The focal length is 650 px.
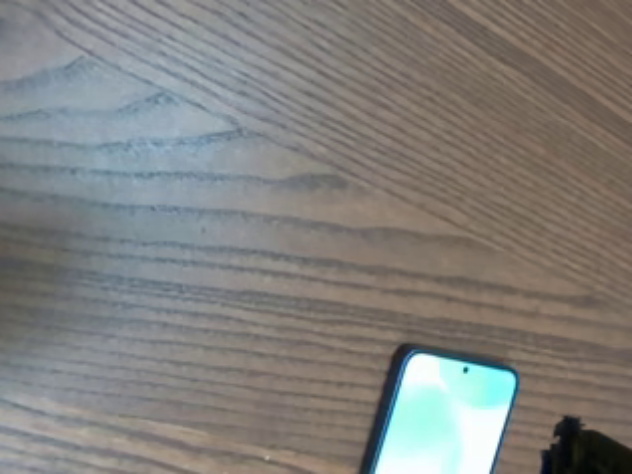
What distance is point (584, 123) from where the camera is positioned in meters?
0.35

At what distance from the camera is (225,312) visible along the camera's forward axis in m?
0.26

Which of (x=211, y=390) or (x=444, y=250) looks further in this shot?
(x=444, y=250)

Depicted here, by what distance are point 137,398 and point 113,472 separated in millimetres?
30

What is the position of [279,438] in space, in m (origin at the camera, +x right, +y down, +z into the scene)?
(-0.016, 0.087, 0.283)

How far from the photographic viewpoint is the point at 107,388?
0.24 metres

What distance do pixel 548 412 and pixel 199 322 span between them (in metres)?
0.21

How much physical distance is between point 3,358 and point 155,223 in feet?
0.23

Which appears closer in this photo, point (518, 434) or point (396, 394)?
point (396, 394)

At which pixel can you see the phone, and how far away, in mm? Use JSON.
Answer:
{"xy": [428, 464], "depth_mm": 316}

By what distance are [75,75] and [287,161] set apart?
89mm

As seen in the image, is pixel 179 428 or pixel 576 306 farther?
pixel 576 306

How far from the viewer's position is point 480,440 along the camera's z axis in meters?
0.33

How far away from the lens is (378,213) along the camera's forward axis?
0.956 feet

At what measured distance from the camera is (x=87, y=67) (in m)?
0.22

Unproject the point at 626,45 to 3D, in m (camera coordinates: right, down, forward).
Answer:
(0.163, -0.101, 0.359)

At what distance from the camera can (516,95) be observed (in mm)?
323

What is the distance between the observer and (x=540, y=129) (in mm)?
335
